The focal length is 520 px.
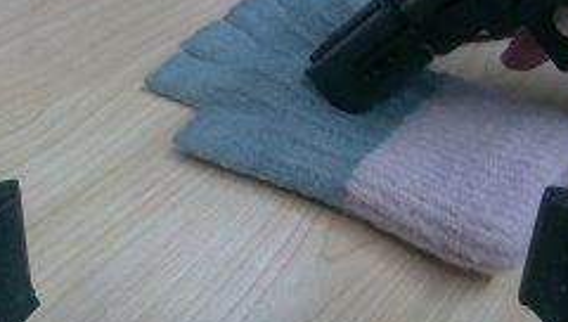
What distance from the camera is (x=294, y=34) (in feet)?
0.771

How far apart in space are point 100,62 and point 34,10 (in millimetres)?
73

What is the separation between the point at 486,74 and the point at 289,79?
0.301 ft

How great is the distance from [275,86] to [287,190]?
49mm

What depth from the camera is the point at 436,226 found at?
15.1 centimetres

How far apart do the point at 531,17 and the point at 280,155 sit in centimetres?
8.3

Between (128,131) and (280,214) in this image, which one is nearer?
(280,214)

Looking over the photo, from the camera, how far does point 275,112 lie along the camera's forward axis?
0.636 feet

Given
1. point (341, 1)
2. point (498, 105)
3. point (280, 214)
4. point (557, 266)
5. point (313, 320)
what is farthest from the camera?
point (341, 1)

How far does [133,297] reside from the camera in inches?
5.50

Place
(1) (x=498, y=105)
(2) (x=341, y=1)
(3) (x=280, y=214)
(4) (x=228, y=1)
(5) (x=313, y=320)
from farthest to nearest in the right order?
(4) (x=228, y=1)
(2) (x=341, y=1)
(1) (x=498, y=105)
(3) (x=280, y=214)
(5) (x=313, y=320)

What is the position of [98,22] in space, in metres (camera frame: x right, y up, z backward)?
(-0.097, 0.072, -0.263)

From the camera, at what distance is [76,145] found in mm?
188

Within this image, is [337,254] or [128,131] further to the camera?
[128,131]

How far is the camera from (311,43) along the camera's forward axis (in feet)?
0.757

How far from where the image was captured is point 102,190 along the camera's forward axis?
17.1 cm

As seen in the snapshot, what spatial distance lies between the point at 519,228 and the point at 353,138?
58mm

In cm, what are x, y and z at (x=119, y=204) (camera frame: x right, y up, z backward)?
(-5.5, -1.5, -16.7)

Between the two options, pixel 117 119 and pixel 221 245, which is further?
pixel 117 119

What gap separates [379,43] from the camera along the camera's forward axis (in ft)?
0.583

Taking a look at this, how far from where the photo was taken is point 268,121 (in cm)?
18.9

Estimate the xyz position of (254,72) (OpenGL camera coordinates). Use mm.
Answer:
(-13, 36, -213)

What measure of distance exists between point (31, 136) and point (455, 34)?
15.5 cm
